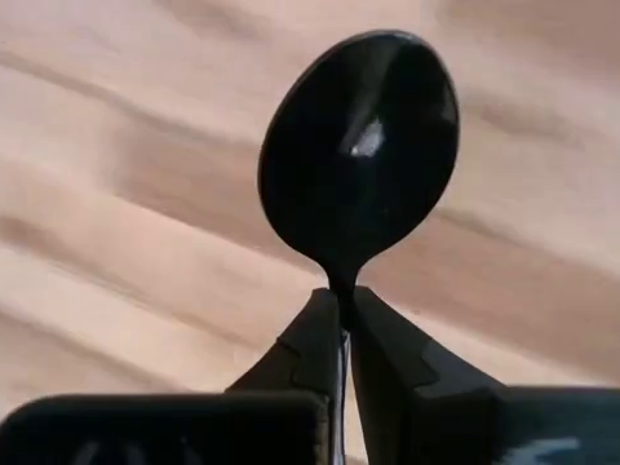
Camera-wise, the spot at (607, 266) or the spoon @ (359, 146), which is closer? Pretty sure it's the spoon @ (359, 146).
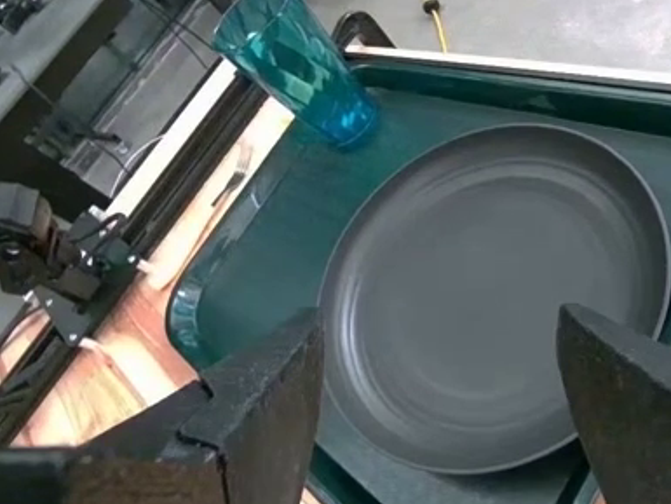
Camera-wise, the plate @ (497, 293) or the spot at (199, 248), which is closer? Pretty sure it's the plate @ (497, 293).
